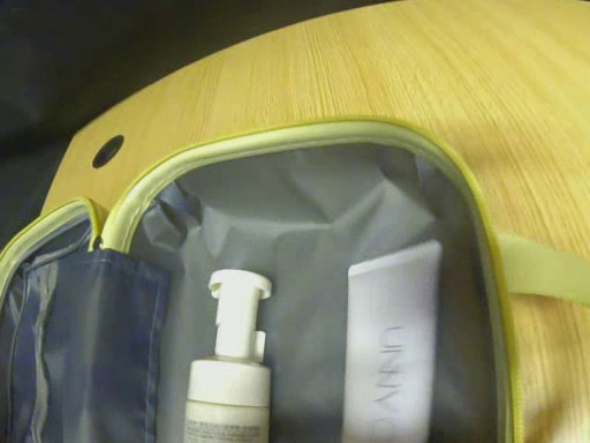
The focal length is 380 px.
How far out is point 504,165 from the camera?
24.6cm

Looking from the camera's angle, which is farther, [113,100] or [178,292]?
[113,100]

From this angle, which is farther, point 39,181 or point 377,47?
point 39,181

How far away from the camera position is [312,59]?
1.268ft

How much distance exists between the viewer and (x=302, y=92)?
36.0cm

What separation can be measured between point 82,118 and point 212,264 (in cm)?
43.4

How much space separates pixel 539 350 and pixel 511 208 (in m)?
0.107

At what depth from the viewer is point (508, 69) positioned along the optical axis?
0.296 m

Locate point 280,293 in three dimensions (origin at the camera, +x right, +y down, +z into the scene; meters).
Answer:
(-0.009, 0.051, 0.238)

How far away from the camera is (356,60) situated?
1.170 ft

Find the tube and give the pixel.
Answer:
(385, 378)

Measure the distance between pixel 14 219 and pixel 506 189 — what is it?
66.6cm

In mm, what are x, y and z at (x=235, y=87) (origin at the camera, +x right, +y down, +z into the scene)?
(-68, -181, 415)

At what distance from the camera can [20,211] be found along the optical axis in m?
0.514

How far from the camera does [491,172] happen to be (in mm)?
246

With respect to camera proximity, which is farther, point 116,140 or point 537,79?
point 116,140

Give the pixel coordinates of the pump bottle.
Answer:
[227,390]

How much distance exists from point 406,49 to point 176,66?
36.3cm

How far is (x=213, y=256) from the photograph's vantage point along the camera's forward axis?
10.45 inches
